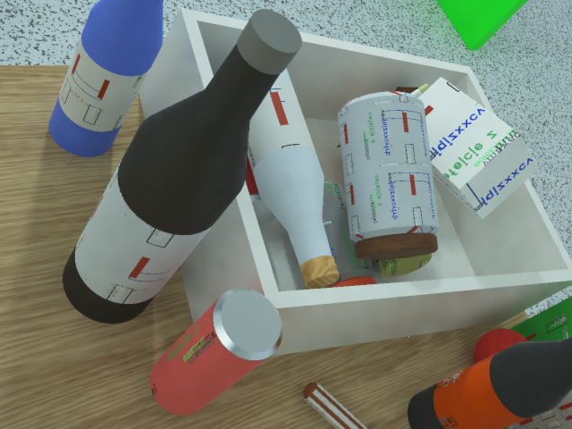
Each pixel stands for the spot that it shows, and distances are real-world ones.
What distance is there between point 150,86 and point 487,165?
1.116 ft

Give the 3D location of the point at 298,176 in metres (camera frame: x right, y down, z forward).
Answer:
(0.011, -0.032, 0.550)

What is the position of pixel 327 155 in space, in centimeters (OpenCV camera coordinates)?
(5.0, -7.0, 77.3)

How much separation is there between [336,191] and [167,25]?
1458 mm

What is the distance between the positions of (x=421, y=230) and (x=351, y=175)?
8.0 centimetres

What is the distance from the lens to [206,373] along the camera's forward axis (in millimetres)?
452

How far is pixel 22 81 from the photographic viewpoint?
615mm

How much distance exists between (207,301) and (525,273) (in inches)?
12.70

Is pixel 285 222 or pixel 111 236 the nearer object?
pixel 111 236

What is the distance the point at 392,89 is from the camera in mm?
790

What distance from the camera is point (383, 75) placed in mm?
758

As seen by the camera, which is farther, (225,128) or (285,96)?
(285,96)

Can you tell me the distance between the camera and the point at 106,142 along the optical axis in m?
0.60

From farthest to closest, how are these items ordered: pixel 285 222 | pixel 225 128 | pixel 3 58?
1. pixel 3 58
2. pixel 285 222
3. pixel 225 128

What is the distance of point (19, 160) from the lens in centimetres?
56.9

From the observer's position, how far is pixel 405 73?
0.77 metres

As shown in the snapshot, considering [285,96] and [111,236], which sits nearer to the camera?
[111,236]

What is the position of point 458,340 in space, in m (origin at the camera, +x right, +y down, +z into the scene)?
(0.195, 0.143, 0.724)

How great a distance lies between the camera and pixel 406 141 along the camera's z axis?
0.57 m

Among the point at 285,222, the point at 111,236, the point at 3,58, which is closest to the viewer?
the point at 111,236

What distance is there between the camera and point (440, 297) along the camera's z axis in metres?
0.58

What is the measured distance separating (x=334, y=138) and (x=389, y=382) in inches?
12.05

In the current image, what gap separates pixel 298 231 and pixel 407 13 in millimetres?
2410
